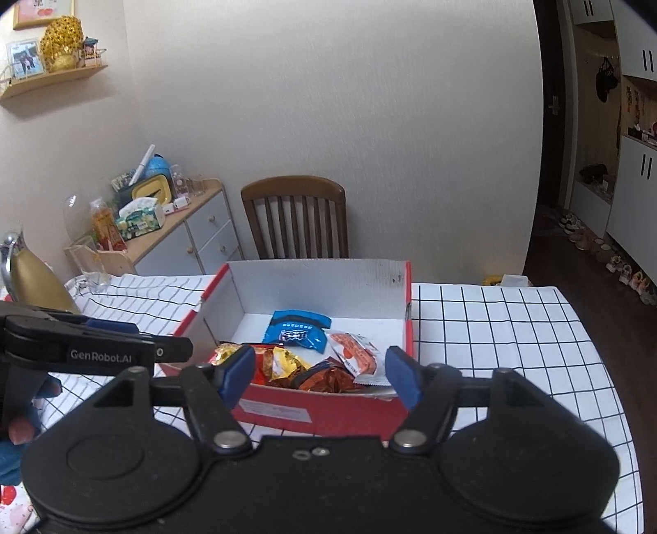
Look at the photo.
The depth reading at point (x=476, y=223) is 108.9 centimetres.
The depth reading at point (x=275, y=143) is 105.6 centimetres.
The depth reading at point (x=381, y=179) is 107.0 centimetres.
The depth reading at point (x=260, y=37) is 81.2 centimetres.
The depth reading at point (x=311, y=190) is 106.5 centimetres.
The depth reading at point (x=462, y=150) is 93.9 centimetres.
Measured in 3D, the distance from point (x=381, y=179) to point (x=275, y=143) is 41.5 centimetres.
